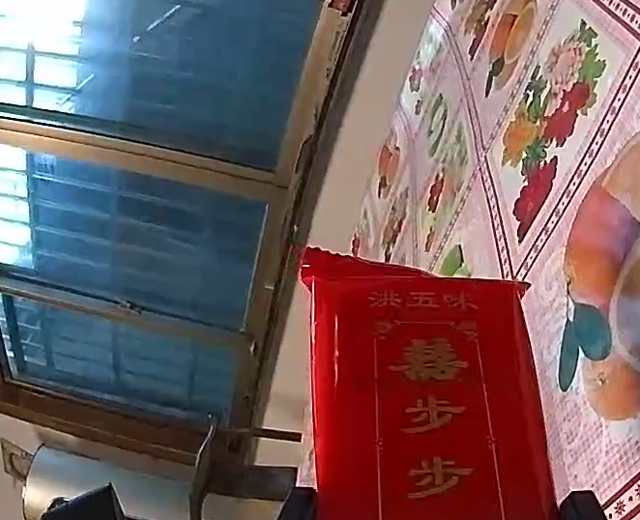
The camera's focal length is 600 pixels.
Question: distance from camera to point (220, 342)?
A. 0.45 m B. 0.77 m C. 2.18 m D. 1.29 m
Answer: C

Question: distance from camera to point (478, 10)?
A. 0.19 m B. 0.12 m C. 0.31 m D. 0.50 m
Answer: D

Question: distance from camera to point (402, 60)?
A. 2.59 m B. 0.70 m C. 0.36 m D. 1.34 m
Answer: D

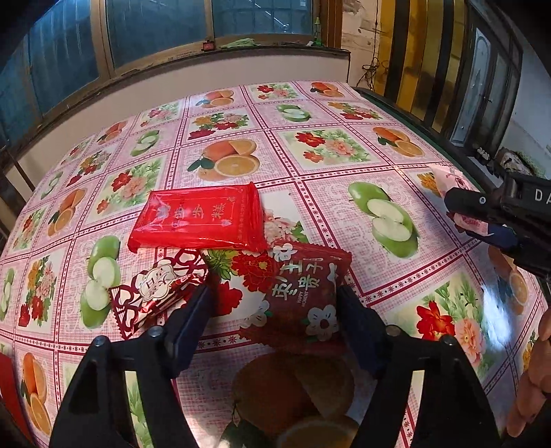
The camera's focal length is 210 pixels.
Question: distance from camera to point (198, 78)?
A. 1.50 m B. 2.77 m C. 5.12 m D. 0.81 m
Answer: D

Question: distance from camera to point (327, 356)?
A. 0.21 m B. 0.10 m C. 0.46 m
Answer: B

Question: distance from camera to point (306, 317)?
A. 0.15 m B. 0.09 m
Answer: B

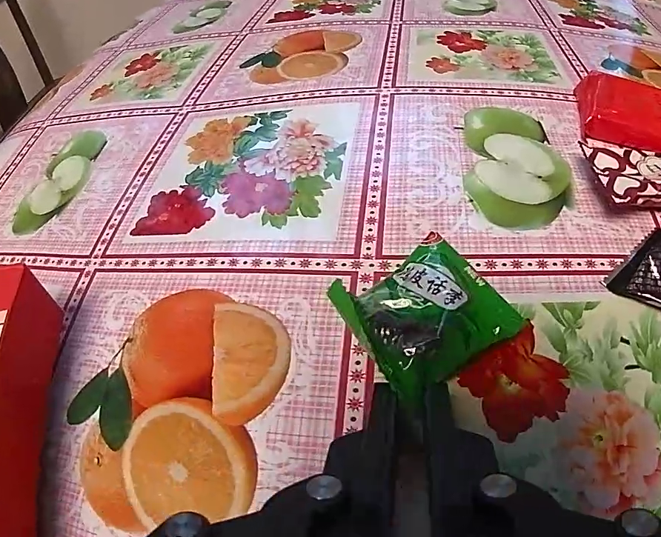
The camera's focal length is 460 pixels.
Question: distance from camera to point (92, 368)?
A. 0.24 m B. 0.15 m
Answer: B

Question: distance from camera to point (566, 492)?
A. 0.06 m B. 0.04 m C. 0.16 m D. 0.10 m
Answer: D

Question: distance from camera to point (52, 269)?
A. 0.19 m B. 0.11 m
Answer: A

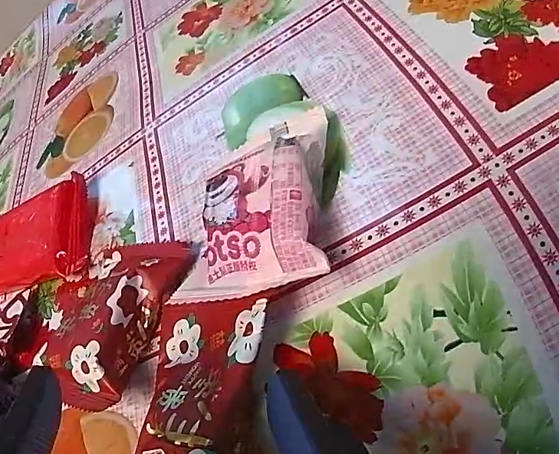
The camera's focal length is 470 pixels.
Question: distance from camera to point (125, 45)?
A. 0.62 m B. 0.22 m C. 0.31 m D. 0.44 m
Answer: C

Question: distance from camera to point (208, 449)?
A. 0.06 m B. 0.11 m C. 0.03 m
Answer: B

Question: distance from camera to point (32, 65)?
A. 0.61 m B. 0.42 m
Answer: B

